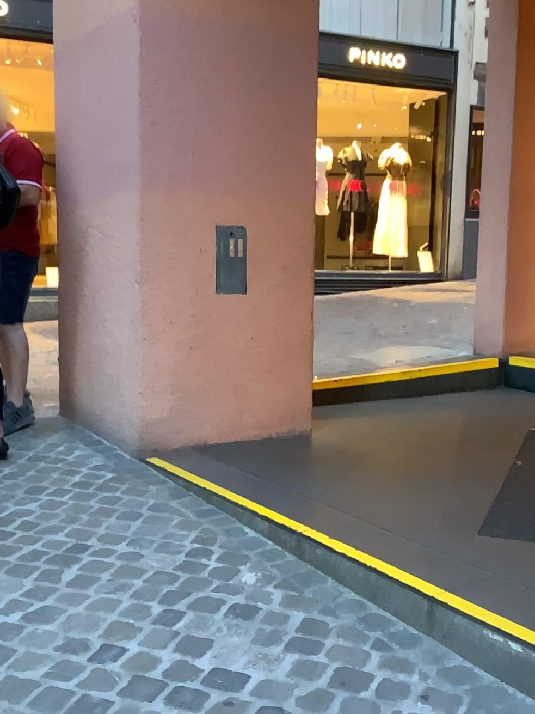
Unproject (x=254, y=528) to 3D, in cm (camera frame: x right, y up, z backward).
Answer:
(-4, -59, -301)

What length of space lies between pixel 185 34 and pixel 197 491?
6.26 ft

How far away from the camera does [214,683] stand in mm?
2088

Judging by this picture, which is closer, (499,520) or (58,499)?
(499,520)

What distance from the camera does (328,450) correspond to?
3880 mm

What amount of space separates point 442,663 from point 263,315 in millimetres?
2170

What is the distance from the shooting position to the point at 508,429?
4.29m

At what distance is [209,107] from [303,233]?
0.73 metres

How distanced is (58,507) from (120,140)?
1540 millimetres

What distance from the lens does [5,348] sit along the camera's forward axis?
4.00 metres

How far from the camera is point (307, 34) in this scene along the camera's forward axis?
13.1 feet

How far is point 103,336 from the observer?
3.94 meters

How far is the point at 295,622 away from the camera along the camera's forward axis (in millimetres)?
2358

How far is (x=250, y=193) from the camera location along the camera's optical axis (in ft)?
12.9

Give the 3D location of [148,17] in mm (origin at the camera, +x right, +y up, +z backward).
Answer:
(-487, 1391, -3567)

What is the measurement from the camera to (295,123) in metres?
4.03

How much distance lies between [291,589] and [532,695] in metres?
0.78

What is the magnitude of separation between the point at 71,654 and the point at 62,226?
2665mm

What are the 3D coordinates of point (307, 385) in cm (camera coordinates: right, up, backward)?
(20, -14, -435)
